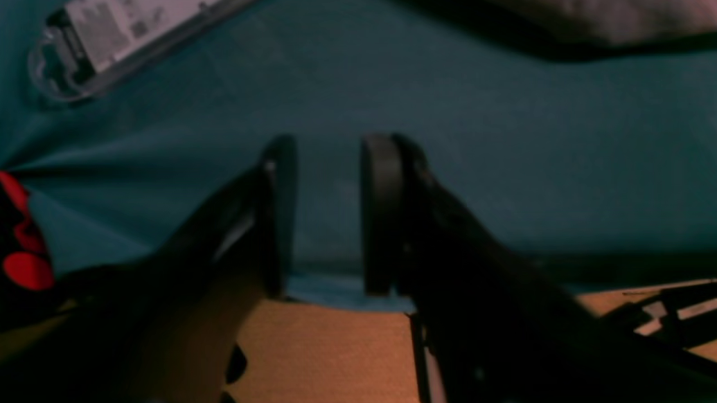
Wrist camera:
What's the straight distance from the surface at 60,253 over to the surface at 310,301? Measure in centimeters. It comes to 11 centimeters.
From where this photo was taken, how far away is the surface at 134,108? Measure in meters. Its depth is about 0.20 meters.
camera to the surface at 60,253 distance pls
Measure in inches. 6 inches, roughly.
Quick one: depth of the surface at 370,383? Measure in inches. 36 inches.
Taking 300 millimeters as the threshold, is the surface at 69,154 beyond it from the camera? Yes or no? No.
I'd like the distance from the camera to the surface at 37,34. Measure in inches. I'd say 8 inches.
